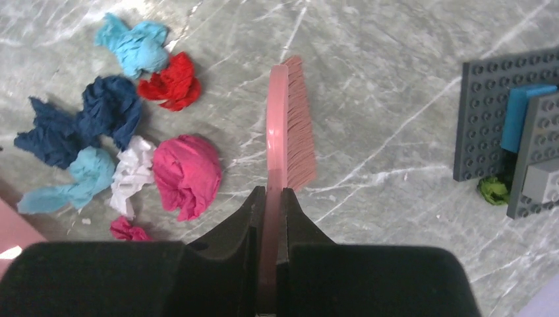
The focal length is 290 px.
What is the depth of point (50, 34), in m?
0.201
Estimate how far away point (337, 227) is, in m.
0.312
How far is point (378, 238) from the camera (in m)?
0.329
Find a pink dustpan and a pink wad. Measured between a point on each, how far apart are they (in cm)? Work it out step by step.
Pink dustpan: at (20, 234), depth ~ 24.2 cm
Pink wad: at (187, 168), depth ~ 21.4 cm
Offset across the image ~ 16.4 cm
Depth offset = 24.2 - 21.4 = 2.8 cm
Total distance = sqrt(offset across the image**2 + depth offset**2) = sqrt(16.4**2 + 2.8**2) = 16.6 cm
